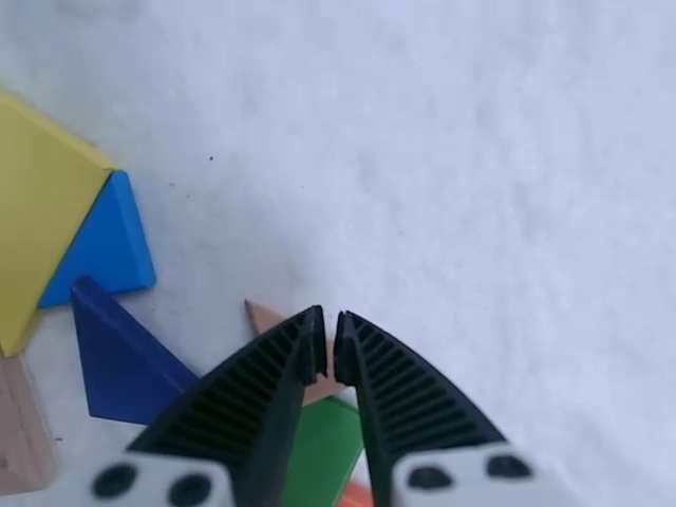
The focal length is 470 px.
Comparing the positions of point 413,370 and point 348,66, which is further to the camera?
point 348,66

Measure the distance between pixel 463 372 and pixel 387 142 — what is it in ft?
0.244

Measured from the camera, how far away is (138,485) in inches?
2.87

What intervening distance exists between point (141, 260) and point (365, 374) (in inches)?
3.06

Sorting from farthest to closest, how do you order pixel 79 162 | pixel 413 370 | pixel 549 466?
1. pixel 549 466
2. pixel 79 162
3. pixel 413 370

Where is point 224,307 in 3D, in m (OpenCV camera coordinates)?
(-0.039, 0.017, 0.148)

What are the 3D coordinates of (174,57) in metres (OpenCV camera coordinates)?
(-0.049, -0.055, 0.135)

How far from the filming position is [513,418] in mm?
151

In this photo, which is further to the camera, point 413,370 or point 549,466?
point 549,466

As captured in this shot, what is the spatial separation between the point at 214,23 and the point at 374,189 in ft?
0.209

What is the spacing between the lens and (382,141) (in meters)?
0.137

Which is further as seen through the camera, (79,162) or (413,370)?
(79,162)

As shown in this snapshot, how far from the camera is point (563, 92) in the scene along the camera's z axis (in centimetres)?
13.2

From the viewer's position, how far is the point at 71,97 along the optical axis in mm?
138

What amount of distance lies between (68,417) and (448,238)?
0.445 ft

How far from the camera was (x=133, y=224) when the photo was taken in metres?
0.138

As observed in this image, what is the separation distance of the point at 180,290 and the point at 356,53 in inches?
3.45

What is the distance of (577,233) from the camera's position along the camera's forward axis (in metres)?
0.139

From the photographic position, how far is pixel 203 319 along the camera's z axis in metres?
0.149

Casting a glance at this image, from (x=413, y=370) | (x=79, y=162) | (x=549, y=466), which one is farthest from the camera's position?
(x=549, y=466)

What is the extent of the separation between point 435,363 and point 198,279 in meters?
0.078

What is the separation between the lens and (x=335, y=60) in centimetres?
13.3

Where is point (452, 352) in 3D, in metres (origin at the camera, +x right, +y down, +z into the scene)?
(0.032, 0.030, 0.148)
